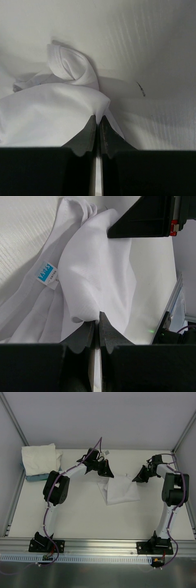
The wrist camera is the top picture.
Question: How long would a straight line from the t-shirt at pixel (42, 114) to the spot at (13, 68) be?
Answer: 11.2 cm

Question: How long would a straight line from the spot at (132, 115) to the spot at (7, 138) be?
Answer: 18.3 cm

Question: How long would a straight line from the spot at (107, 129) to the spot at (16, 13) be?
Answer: 15.5 cm

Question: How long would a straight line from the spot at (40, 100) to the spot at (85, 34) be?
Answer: 11.0 cm

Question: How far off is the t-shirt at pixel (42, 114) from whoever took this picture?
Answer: 20.6 cm

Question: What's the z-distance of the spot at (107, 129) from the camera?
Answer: 10.5 cm

